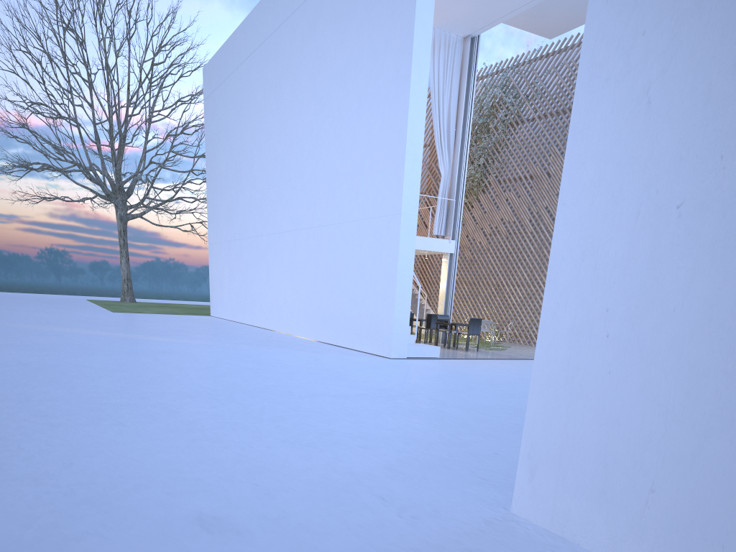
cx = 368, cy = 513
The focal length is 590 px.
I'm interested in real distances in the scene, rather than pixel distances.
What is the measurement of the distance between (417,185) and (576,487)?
5.15 metres

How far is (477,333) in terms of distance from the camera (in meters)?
7.66

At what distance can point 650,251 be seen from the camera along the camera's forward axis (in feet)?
4.53

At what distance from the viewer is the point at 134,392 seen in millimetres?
3545

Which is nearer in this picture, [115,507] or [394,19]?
[115,507]

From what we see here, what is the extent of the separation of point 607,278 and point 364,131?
19.2 feet

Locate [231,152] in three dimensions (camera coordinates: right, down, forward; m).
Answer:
(-2.34, -6.16, 10.09)

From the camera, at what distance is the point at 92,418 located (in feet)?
9.24

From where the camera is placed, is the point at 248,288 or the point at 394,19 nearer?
the point at 394,19

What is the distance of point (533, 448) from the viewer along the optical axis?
1.79 meters

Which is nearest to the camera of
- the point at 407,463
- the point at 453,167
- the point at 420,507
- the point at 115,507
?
the point at 115,507

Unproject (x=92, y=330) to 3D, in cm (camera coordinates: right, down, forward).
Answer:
(-348, -232, 747)

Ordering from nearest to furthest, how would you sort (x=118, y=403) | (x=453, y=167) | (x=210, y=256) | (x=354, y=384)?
(x=118, y=403), (x=354, y=384), (x=453, y=167), (x=210, y=256)

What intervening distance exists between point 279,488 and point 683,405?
1.22 meters

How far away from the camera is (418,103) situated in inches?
217

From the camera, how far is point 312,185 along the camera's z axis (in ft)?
24.5

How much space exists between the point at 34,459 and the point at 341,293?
18.3ft

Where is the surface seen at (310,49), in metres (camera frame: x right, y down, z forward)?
(-0.68, -5.55, 7.06)

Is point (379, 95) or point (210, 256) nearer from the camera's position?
point (379, 95)

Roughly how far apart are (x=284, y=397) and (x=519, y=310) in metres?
7.16

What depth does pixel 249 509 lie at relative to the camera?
1.79 metres

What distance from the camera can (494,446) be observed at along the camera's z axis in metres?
2.76

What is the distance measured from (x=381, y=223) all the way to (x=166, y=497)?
17.3 ft
